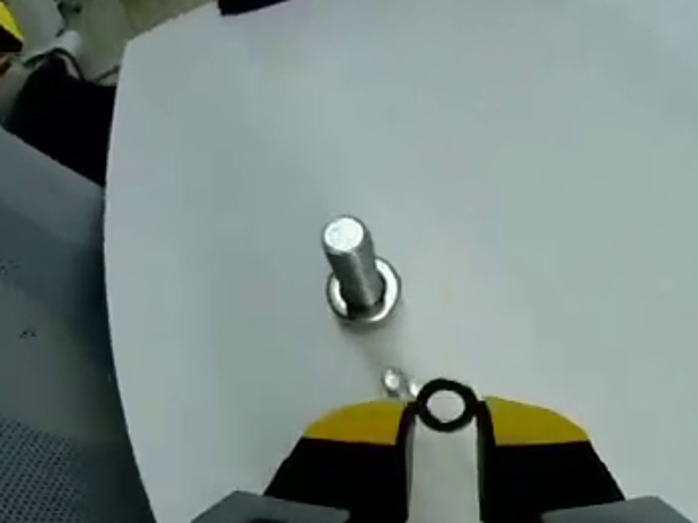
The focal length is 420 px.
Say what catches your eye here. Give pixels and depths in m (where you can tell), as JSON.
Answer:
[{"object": "round white table", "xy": [620, 135], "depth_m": 0.252}, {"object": "small dark washer", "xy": [424, 403]}, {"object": "thick threaded stud", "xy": [356, 267], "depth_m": 0.175}]

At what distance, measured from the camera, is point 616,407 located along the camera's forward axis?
17.3 centimetres

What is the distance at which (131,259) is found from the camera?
0.269 m

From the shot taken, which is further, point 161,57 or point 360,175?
point 161,57

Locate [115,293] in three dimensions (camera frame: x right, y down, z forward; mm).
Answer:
(-160, 25, 257)

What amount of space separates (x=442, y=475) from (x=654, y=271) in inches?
6.56

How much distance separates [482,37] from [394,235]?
8.80 inches

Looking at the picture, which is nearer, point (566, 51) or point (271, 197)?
point (271, 197)

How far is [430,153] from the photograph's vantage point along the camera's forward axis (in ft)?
0.882

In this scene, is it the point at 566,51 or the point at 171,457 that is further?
the point at 566,51

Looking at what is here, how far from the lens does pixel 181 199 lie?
0.940ft

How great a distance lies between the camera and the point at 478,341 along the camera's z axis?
20.6 centimetres

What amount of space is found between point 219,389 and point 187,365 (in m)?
0.026

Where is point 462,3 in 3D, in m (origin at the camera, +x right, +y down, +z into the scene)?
(0.108, -0.264, 0.363)

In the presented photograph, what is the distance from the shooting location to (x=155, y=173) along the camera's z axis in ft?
1.001

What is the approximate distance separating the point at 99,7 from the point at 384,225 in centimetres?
388.2

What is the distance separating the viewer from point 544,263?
21.8cm

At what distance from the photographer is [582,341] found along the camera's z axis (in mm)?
194
